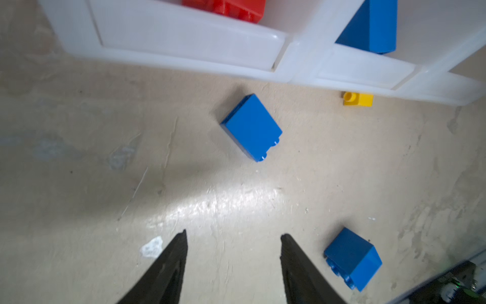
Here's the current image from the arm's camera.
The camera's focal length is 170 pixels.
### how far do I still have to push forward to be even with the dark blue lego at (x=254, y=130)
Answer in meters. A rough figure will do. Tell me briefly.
Looks like 0.06 m.

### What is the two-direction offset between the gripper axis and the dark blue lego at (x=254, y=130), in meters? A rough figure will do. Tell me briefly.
The offset is 0.02 m to the right and 0.04 m up.

